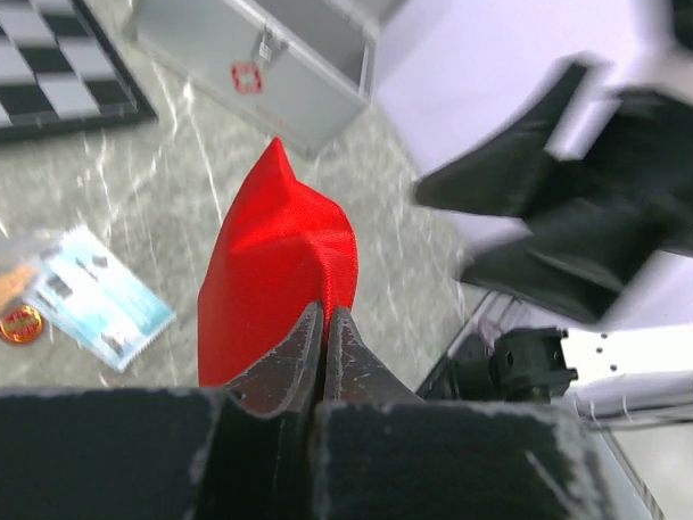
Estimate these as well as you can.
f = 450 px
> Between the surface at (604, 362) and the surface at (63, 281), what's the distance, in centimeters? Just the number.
51.4
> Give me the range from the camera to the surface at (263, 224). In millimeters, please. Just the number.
194
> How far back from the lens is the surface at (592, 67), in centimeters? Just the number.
23.6
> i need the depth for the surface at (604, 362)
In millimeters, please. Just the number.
468
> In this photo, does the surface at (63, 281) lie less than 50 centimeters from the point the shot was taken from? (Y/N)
Y.
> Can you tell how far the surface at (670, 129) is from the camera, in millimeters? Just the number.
201
